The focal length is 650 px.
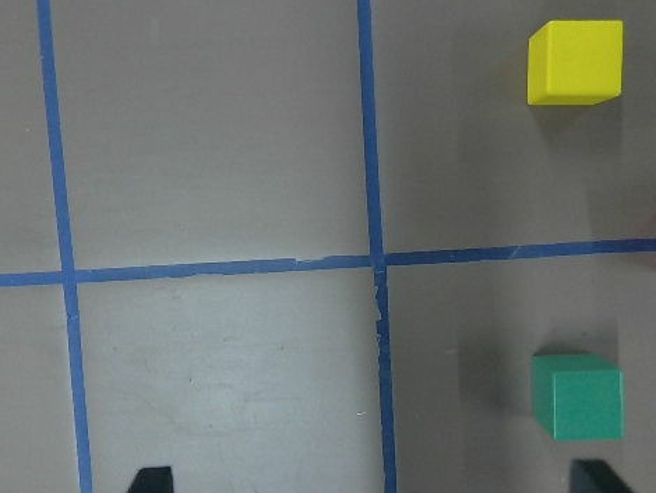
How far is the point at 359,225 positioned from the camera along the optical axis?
1.613ft

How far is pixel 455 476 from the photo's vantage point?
0.51 m

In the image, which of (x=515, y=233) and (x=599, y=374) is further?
(x=515, y=233)

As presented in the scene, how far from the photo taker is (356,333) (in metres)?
0.50

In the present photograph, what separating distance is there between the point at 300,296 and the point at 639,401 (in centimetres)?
27.2

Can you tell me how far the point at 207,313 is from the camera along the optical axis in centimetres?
49.8

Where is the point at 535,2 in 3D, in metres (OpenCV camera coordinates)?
(0.152, -0.179, 0.478)

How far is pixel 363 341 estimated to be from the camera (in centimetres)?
49.9

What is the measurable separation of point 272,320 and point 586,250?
0.800ft

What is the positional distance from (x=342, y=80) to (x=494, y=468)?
320 mm

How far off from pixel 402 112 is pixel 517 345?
198 millimetres

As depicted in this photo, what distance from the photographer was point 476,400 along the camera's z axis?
1.645ft

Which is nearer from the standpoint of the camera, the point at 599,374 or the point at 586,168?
the point at 599,374

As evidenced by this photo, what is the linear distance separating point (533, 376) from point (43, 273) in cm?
38.4

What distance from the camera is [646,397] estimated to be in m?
0.50

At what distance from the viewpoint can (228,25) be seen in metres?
0.48

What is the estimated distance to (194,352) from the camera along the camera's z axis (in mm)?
500

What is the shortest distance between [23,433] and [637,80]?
1.779ft

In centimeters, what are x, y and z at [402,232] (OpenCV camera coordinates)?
(5.7, -1.1, 49.2)

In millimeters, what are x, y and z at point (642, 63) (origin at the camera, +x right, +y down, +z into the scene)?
(232, -135, 481)

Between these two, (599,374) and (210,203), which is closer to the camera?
(599,374)
